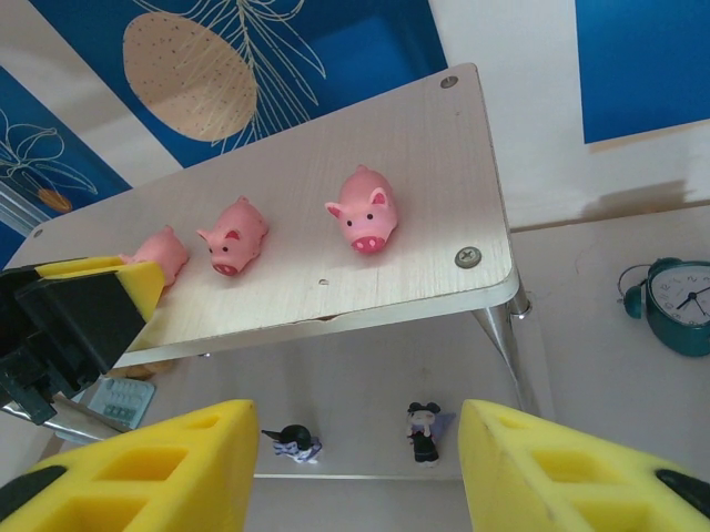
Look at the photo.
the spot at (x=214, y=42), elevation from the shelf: 4.1cm
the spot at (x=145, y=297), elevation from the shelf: 2.2cm
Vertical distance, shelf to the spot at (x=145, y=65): 5.1cm
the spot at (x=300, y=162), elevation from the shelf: 0.0cm
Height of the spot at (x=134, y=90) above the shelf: 3.2cm
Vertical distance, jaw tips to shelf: 7.5cm
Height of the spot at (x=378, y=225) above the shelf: 1.5cm
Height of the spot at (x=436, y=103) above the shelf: 0.0cm
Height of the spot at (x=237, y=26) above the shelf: 4.6cm
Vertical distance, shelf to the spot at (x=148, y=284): 2.4cm
